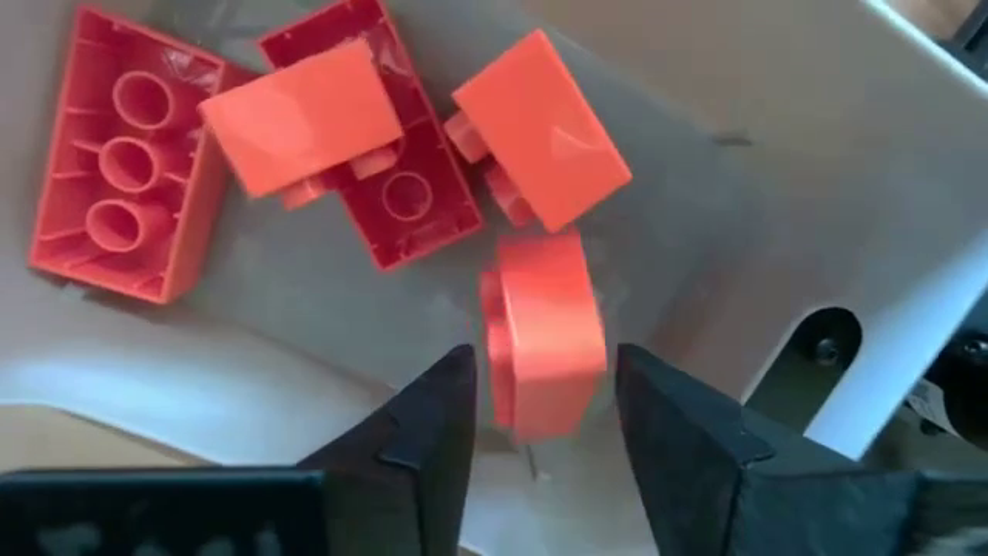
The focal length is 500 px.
If a pointer landed on the orange block located at (306,118) when it was meant for the red block located at (135,176), which direction would correct it, right or left?
=> left
Suppose the orange block located at (306,118) stays put and the red block located at (135,176) gets nudged toward it. Seen from the camera, does the red block located at (135,176) slide left or right?
=> right
